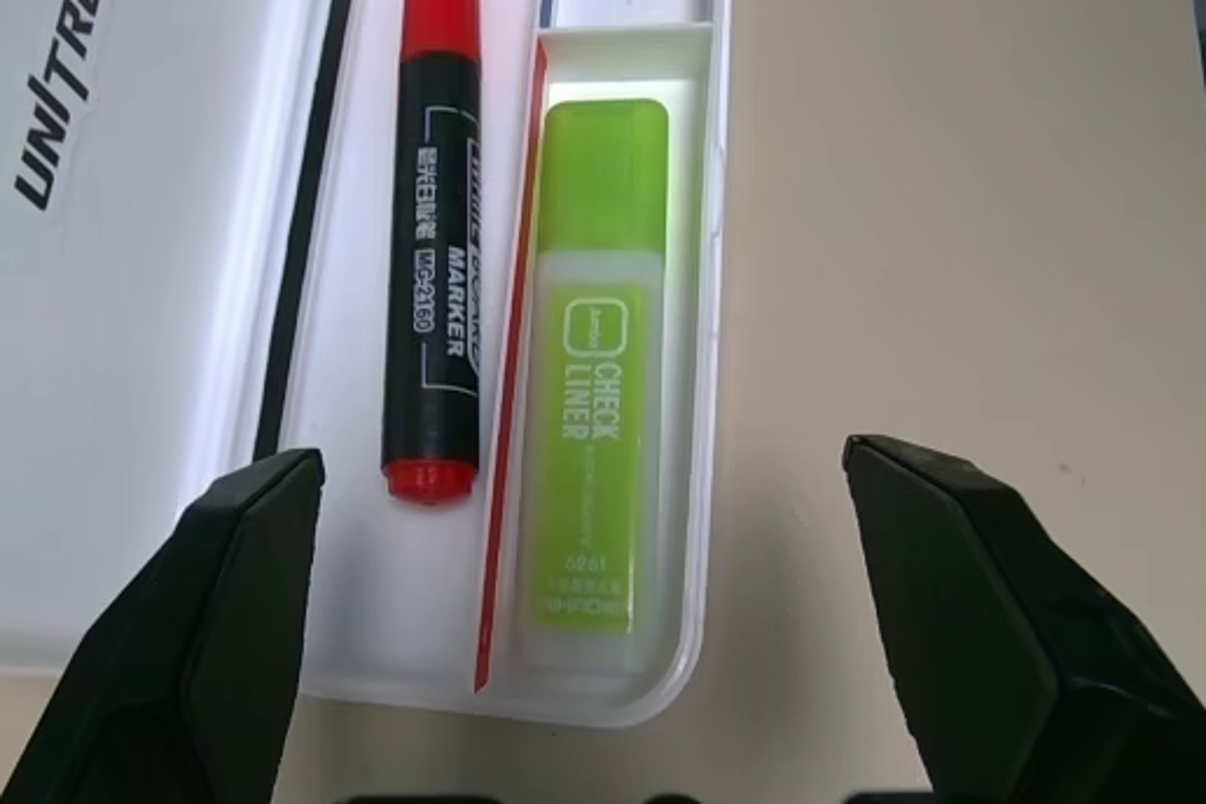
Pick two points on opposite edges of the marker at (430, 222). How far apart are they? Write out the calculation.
Physical span ≈ 1.7 cm
Edge pixels: (394, 222), (480, 224)
Apparent span = √((480 - 394)² + (224 - 222)²) = 86 px
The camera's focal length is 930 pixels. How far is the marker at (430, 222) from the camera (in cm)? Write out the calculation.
Depth = focal length × physical span / apparent span = 930 × 1.7 / 86 = 18.4 cm
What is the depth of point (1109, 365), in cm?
16.9
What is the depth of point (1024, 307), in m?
0.174
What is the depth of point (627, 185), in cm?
18.1
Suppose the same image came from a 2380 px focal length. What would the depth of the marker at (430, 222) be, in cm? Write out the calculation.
Depth = focal length × physical span / apparent span = 2380 × 1.7 / 86 = 47.0 cm
